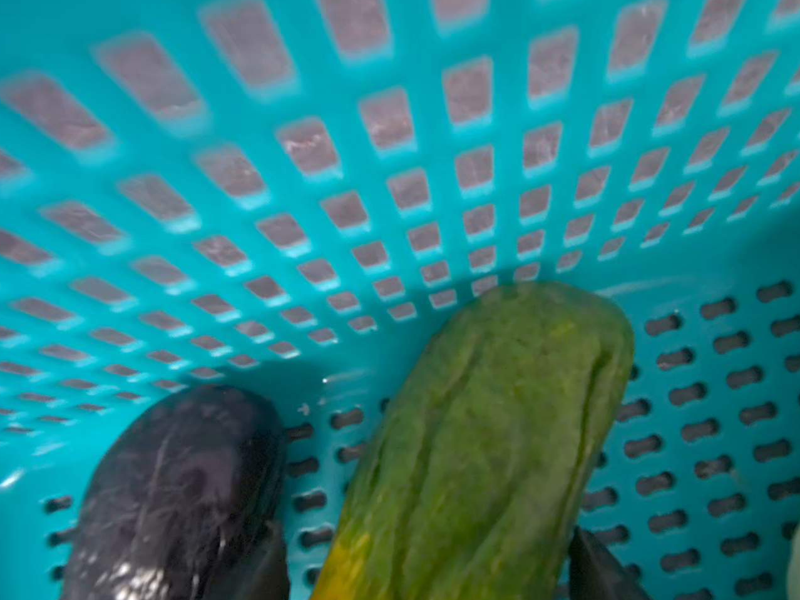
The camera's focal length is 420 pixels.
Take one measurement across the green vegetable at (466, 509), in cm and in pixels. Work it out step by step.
True size ~ 4.1 cm
Endpoints: (358, 473), (567, 543)
Size in the image = sqrt((567 - 358)**2 + (543 - 473)**2) = 220 px
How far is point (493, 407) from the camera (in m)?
0.080
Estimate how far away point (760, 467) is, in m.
0.107
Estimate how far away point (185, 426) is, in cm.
9.3
